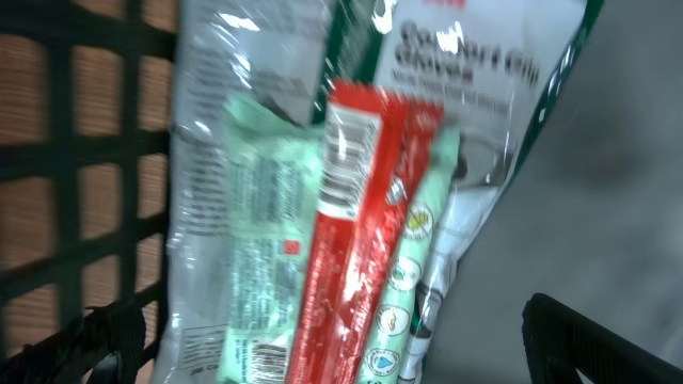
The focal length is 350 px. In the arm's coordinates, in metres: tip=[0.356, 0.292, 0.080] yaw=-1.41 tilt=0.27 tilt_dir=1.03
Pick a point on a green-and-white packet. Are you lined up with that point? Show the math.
Green-and-white packet: at (387, 339)
Spot straight below the gripper: (351, 281)
Gap right in the image ≈ 0.012 m
Gap up in the image ≈ -0.026 m
Image right, in the arm's axes = (cos(yaw), sin(yaw)) = (cos(-1.41), sin(-1.41)) = (0.160, -0.987)
Image up, in the arm's axes = (-sin(yaw), cos(yaw)) = (0.987, 0.160)
Move = gap right · image right + gap up · image up = 0.012 · (0.160, -0.987) + (-0.026) · (0.987, 0.160) = (-0.024, -0.016) m
Goal = tip + move = (0.356, 0.292) + (-0.024, -0.016) = (0.332, 0.276) m
Distance to move = √((-0.024)² + (-0.016)²) = 0.029 m
Lined up (within 0.02 m)? 0.029 ≥ 0.02, so no
